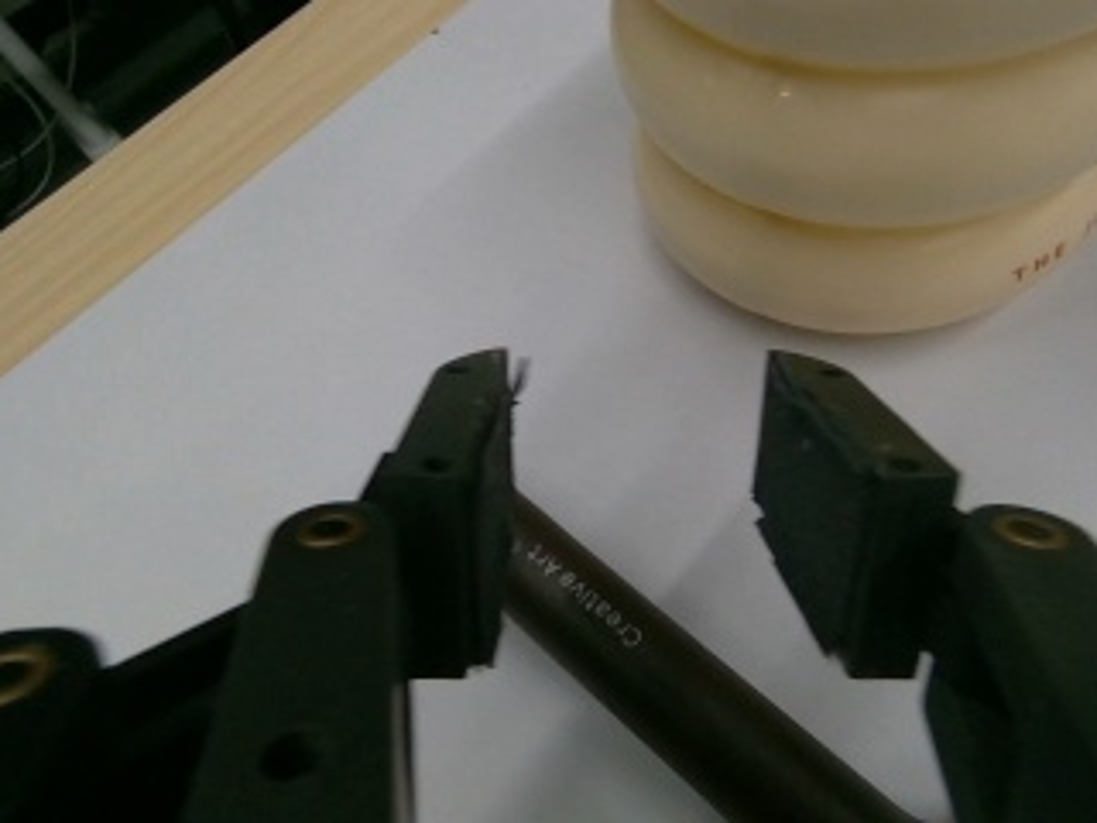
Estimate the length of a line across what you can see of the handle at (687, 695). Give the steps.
Real span ~ 1.7 cm
Edges: (649, 743), (719, 658)
Span in pixels = sqrt((719 - 649)**2 + (743 - 658)**2) = 110 px
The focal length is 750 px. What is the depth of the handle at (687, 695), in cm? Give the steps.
Depth = focal length * real span / span in pixels = 750 * 1.7 / 110 = 11.6 cm
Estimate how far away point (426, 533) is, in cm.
7.7
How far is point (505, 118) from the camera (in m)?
0.219
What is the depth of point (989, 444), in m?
0.144
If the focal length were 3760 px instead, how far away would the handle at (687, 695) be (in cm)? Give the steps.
Depth = focal length * real span / span in pixels = 3760 * 1.7 / 110 = 58.1 cm
